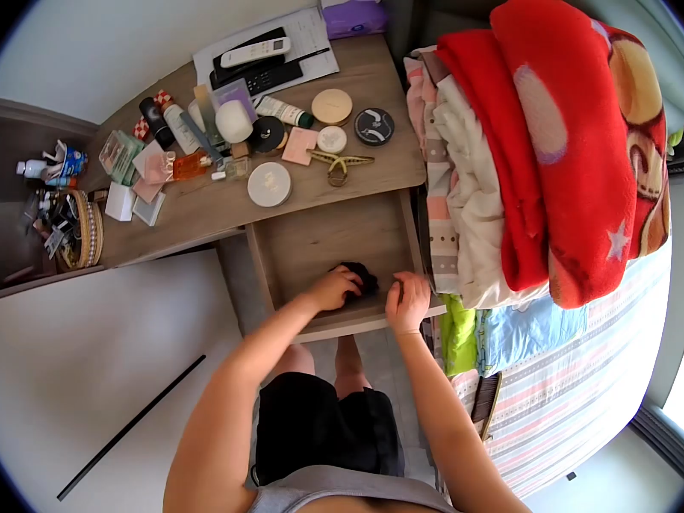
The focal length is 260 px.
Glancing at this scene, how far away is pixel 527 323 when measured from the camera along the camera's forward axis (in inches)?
23.19

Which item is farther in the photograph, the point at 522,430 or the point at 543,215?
the point at 522,430

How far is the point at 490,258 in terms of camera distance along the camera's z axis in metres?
0.36

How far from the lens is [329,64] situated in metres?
0.41

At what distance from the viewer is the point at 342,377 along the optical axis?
2.709ft

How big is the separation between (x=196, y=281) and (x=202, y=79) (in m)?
0.77

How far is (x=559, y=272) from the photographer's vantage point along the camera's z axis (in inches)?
10.33

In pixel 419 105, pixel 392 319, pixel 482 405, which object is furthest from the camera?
pixel 482 405

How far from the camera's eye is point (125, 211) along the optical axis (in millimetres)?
448

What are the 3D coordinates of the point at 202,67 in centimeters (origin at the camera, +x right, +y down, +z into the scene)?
(-31.6, -42.5, 41.3)

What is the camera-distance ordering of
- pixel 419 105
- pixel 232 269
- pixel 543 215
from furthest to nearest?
1. pixel 232 269
2. pixel 419 105
3. pixel 543 215

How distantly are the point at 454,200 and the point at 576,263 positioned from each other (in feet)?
0.75

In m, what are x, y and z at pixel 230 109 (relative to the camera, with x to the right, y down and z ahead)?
(-0.180, -0.234, 0.346)

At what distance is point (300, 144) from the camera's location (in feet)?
1.41

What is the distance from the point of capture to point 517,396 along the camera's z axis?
75.4 cm

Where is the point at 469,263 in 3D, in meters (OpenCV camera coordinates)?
(0.206, 0.012, 0.392)

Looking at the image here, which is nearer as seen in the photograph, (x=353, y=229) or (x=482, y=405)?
(x=353, y=229)

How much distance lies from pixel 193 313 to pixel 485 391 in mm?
1112

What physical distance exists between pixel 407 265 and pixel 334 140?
0.33m

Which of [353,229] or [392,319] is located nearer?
[392,319]

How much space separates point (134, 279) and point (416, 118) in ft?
2.75

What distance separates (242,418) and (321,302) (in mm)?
283

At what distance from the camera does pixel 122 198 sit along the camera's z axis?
0.43 meters
